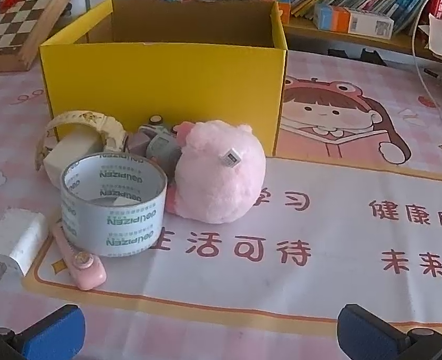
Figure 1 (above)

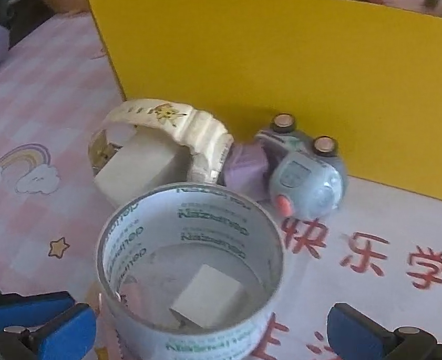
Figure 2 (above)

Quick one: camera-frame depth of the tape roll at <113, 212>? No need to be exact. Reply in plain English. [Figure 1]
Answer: About 10 inches.
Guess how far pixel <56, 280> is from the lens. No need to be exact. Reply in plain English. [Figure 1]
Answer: I'd estimate 11 inches.
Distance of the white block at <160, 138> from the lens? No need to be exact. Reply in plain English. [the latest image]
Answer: The camera is 9 inches from the white block at <160, 138>.
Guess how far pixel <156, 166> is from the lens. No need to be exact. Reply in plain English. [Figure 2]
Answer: The depth is 8 inches.
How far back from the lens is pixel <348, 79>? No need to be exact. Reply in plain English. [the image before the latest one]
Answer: 23 inches.
